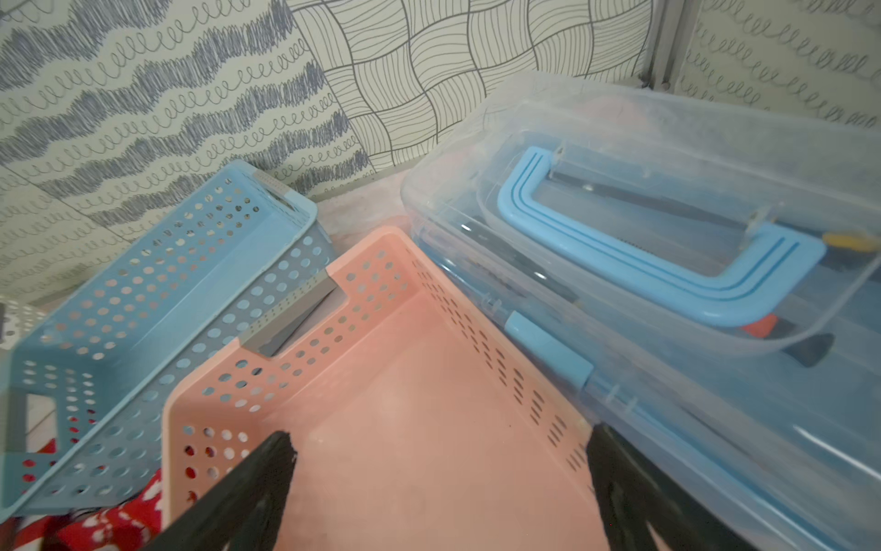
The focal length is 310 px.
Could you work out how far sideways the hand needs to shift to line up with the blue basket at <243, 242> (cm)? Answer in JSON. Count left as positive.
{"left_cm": 27.3}
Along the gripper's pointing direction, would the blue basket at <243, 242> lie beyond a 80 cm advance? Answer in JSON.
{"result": false}
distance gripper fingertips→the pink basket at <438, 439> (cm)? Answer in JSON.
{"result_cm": 15.1}
